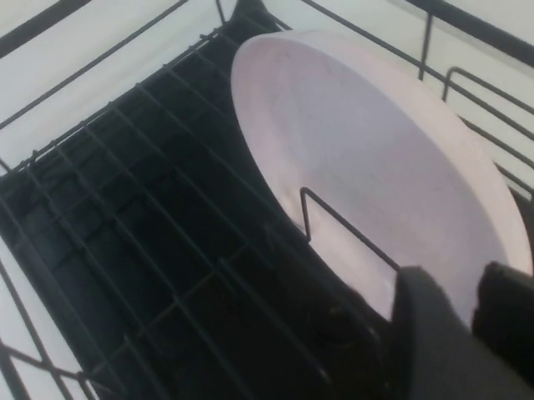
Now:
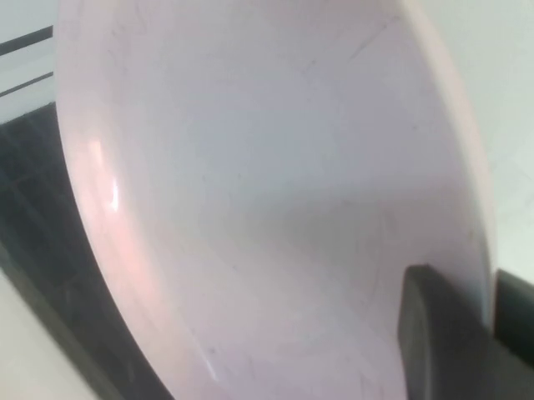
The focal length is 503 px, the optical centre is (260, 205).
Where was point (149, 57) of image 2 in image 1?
out of view
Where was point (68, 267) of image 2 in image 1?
[132, 314]
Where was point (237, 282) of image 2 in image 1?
out of view
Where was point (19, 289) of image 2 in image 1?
[76, 348]
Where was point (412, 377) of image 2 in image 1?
on the gripper
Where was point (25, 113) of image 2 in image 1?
[87, 121]
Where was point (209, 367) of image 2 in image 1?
out of view
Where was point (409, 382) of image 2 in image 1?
on the gripper
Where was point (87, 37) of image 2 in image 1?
out of view
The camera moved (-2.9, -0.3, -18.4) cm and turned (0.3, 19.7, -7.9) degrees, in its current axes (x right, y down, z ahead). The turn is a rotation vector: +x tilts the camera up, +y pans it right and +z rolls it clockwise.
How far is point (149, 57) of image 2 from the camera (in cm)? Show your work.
Match in image 1: out of view, so can't triangulate
Depth by eye ≈ 18.0 cm
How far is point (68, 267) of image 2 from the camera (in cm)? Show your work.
Match in image 1: (132, 314)
Lens distortion: small
Without the rotation = (132, 314) rotated by (-0.3, -19.7, 7.9) degrees = (-97, 301)
Disparity in x = -97 - 68 = -165 px
Pixels from centre = -97 - 260 = -357 px
Depth = (focal length × move right - pixels from centre × move ahead) / disparity = (503 × (-2.9) - (-357) × (-18.4)) / (-165) = (-1458.7 - 6568.8) / (-165) = -8027.5 / (-165) = 48.7 cm
